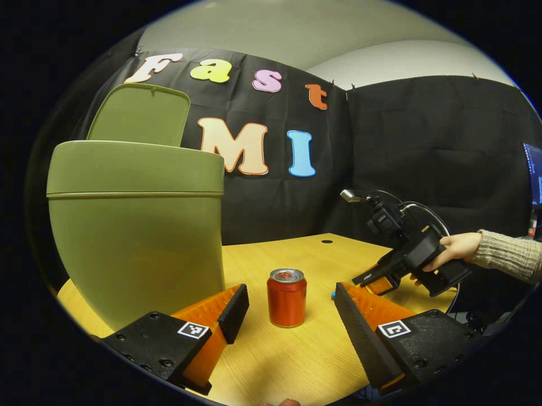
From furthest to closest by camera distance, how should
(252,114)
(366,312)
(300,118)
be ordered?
(300,118)
(252,114)
(366,312)

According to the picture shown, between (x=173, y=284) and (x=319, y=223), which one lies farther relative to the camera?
(x=319, y=223)

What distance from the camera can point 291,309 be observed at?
198mm

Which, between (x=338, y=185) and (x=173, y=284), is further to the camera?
(x=338, y=185)

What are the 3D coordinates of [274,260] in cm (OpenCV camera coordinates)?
(0.8, 21.0, 54.6)

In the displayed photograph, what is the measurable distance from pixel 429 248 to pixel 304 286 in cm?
18.5

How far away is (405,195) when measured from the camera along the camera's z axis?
0.775 metres

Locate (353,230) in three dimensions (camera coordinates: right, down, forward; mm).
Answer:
(497, 195, 995)

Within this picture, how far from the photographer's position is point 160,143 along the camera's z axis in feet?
0.825

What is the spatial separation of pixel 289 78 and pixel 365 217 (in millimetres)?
1125

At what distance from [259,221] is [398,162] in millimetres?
848

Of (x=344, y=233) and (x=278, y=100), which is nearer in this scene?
(x=278, y=100)

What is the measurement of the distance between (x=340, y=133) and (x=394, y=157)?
1.238 ft

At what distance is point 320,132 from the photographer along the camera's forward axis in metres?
0.944

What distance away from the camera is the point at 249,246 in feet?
2.336

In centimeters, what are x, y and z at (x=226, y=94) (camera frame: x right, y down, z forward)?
(-24.4, -61.3, 72.3)

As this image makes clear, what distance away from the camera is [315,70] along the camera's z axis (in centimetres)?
164.4

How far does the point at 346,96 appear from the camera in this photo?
1047mm

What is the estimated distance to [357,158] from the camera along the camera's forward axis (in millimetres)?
990

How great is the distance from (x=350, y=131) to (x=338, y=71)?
1141mm

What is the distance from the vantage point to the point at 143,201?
0.122 metres

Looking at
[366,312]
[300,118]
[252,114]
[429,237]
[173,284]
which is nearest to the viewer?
[366,312]

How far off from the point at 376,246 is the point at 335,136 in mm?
757
